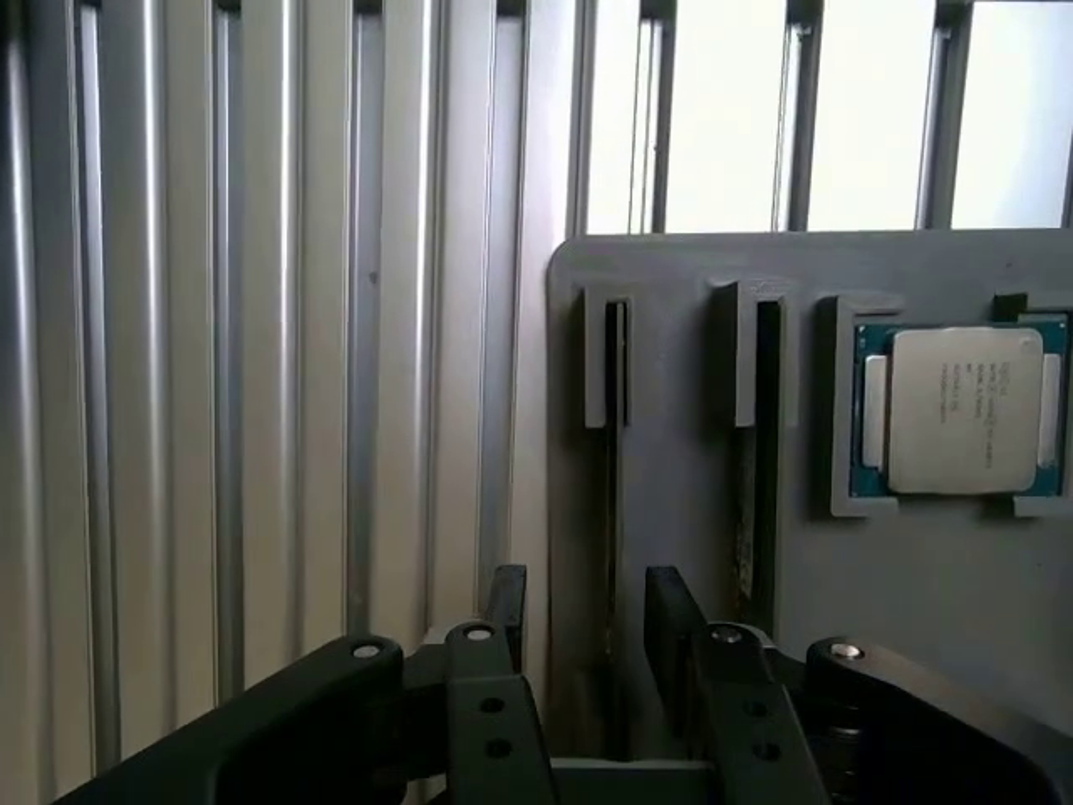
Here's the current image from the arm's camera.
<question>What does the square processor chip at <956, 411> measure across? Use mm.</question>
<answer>50 millimeters</answer>
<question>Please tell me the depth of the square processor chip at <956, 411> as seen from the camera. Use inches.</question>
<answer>6.5 inches</answer>
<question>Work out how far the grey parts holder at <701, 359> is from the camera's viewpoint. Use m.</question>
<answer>0.179 meters</answer>
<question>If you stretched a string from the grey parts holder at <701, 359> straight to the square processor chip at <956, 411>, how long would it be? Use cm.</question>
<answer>6.4 centimeters</answer>
